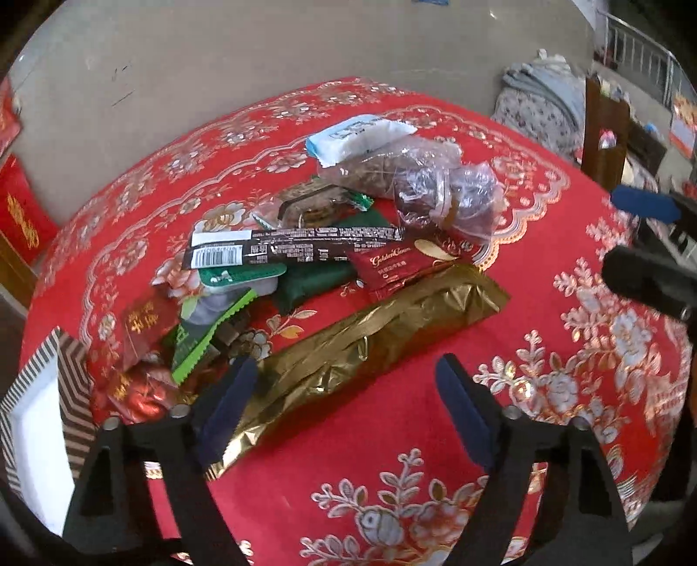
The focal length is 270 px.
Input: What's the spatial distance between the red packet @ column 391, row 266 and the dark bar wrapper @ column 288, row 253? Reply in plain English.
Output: It comes to 5.9 cm.
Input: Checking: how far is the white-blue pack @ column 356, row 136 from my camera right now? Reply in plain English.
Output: Estimated at 17.5 cm.
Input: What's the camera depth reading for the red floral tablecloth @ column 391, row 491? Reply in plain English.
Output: 9.9 cm.
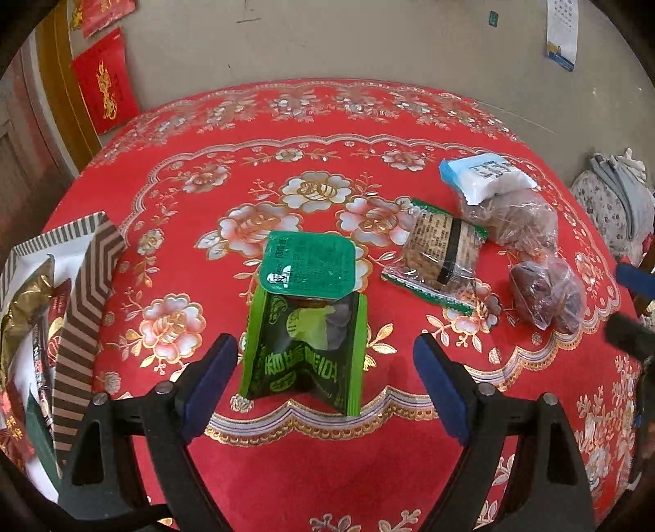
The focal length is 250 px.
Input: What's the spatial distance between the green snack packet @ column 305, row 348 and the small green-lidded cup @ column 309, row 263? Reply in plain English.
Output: It comes to 5.2 cm.
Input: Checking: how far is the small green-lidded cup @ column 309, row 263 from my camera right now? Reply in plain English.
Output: Estimated at 13.9 cm.
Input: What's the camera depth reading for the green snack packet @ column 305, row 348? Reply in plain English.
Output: 10.1 cm.
